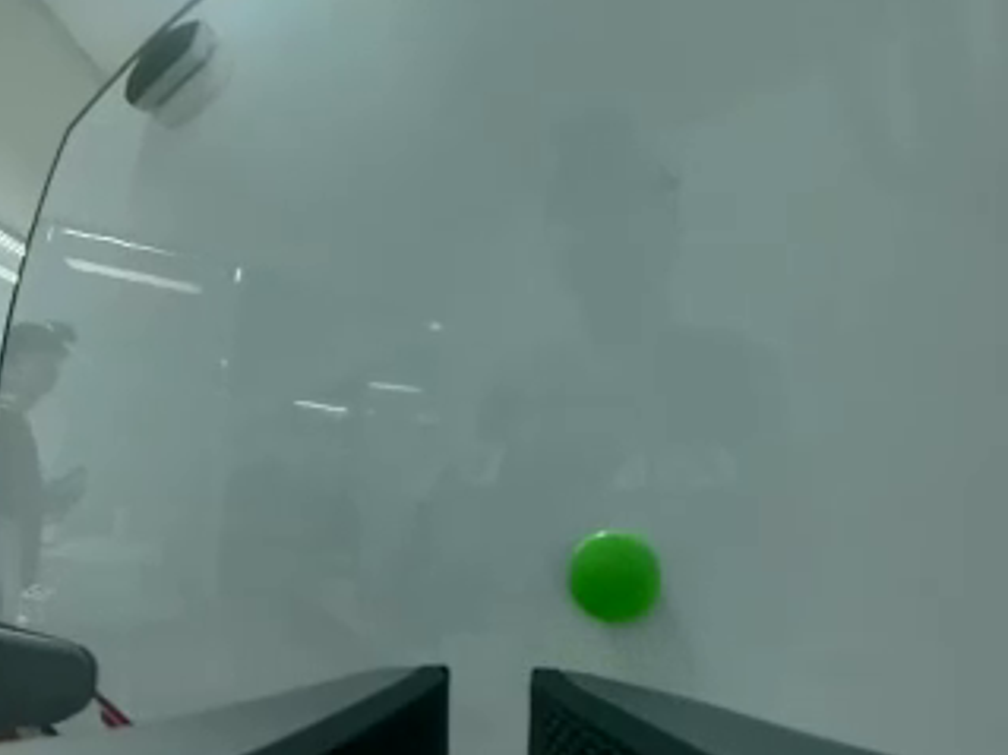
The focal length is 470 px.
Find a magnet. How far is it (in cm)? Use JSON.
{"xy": [617, 579], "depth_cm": 15.0}
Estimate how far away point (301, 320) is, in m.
0.23
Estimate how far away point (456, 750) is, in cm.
17.1
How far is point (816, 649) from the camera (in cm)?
12.4
